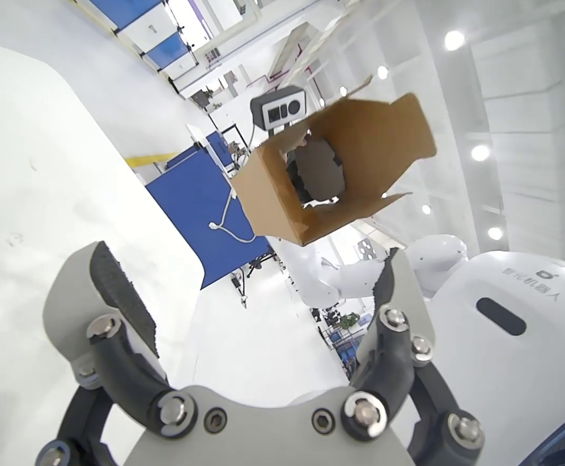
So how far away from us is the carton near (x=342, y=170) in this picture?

About 9.2 inches

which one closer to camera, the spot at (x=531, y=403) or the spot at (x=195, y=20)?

The spot at (x=531, y=403)

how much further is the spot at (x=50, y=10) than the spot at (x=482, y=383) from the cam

About 71.1 inches

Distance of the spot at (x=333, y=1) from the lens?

About 185.7 inches

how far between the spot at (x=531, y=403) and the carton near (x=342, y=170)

About 13.3 inches

